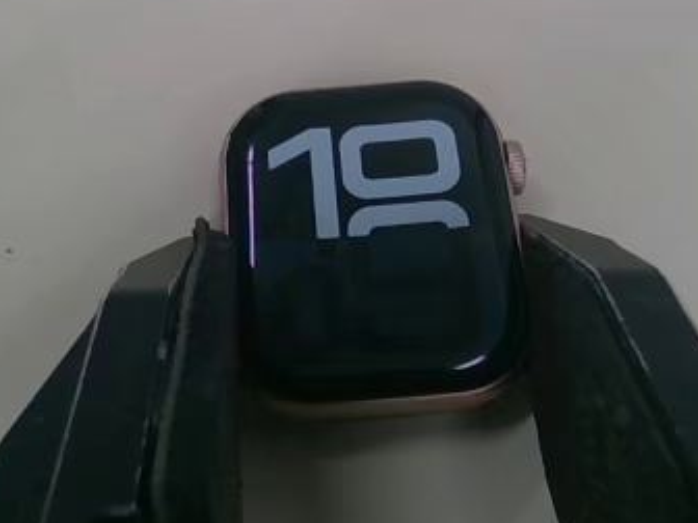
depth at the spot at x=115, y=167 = 10.8 centimetres
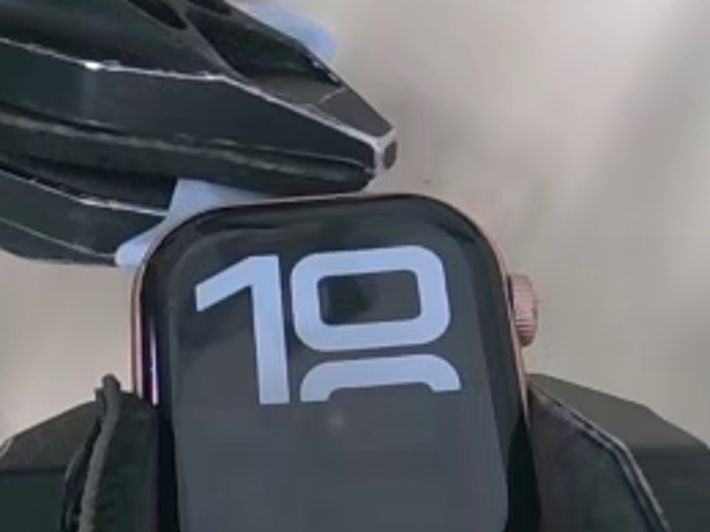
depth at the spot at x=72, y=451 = 8.2 centimetres
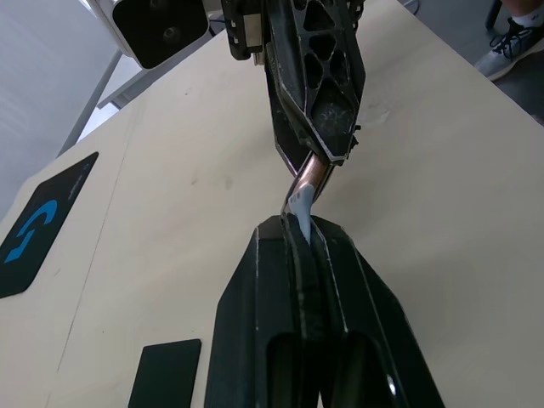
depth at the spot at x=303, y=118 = 9.6 centimetres
